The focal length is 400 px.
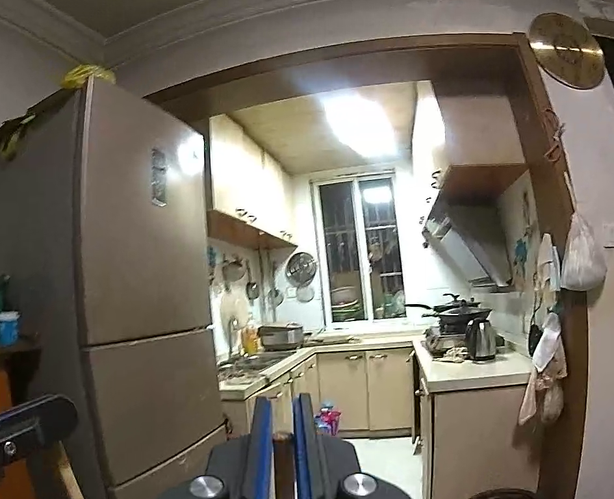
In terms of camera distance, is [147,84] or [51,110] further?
[147,84]

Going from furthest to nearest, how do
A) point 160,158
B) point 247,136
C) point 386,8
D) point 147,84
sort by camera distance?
point 247,136, point 147,84, point 386,8, point 160,158

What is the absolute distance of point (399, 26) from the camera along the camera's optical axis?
4.597ft

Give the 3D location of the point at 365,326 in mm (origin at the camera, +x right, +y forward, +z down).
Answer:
(523, 3474, 675)

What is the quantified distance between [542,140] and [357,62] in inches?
30.63

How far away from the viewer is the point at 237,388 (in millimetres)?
1687

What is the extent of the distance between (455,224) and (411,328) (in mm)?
1362

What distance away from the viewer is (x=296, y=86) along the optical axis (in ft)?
5.427

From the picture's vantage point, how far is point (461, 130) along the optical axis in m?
1.589

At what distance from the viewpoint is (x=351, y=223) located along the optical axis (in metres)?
3.693

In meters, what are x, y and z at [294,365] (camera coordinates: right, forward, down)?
(-0.080, 2.470, 0.737)

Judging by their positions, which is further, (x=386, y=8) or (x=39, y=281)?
(x=386, y=8)

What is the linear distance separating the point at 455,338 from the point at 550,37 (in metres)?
1.571

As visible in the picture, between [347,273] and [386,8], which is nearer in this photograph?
[386,8]

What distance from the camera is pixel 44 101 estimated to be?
3.110 ft

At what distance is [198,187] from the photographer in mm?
1341

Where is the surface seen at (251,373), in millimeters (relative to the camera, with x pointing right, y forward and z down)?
(-295, 2047, 659)

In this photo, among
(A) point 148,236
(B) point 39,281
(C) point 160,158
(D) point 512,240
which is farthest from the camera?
(D) point 512,240

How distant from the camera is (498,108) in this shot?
155.6 cm

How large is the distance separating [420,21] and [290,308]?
8.887 feet

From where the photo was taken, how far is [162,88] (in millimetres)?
1618

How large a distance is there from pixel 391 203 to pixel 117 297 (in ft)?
10.018

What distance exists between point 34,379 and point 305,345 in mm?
2423
